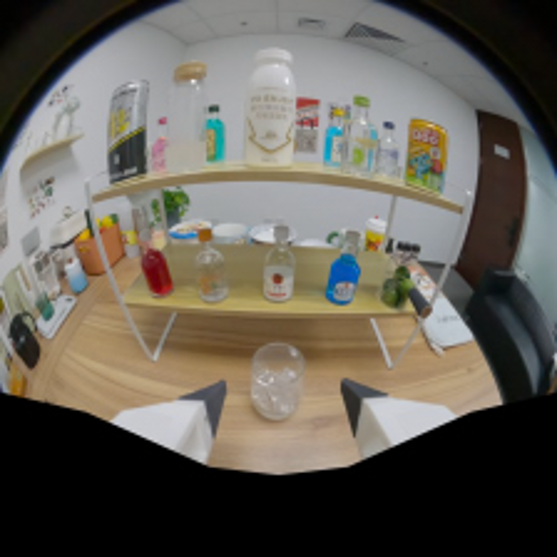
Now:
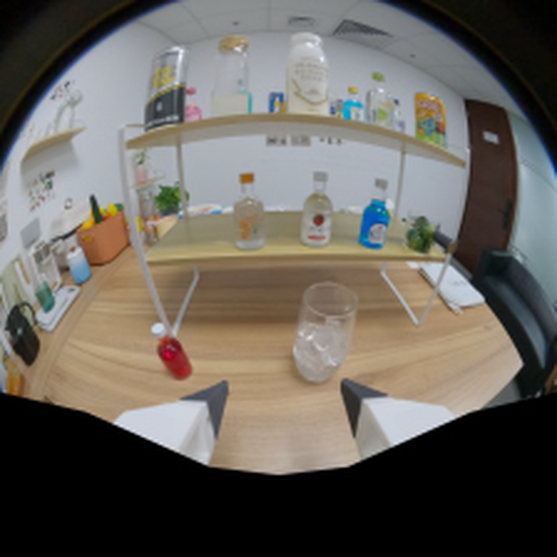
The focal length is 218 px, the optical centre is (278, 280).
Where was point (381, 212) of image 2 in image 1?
[351, 267]
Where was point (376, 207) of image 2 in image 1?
[345, 262]
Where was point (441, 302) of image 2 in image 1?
[423, 340]
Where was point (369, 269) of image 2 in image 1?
hidden
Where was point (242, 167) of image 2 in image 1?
hidden
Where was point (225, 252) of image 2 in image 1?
[190, 302]
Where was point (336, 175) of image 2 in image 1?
hidden
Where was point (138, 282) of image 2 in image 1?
hidden
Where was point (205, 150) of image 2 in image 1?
hidden
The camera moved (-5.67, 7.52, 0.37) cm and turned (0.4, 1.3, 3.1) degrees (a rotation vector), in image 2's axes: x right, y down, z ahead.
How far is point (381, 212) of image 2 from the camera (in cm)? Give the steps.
Same point in image 1: (351, 267)
Lens distortion: too large to triangulate
Depth by eye ≈ 25.9 cm
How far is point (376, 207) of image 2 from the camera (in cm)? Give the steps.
Same point in image 1: (345, 262)
Lens distortion: too large to triangulate
Depth by eye ≈ 26.0 cm
